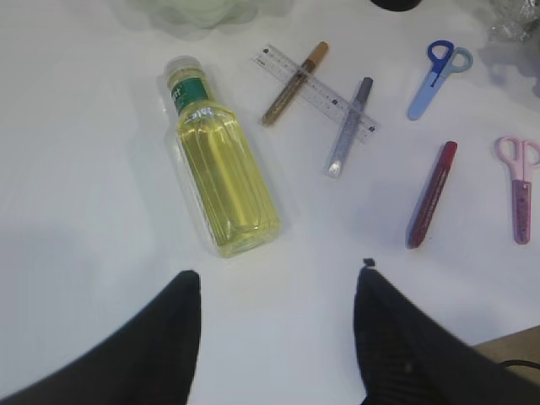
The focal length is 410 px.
**I need the width of the bottle near (234, 202). Give it in m. Just the number.**
0.058

**Give an estimate of the overall length of the bottle near (234, 202). Give it in m. Just the number.**
0.204

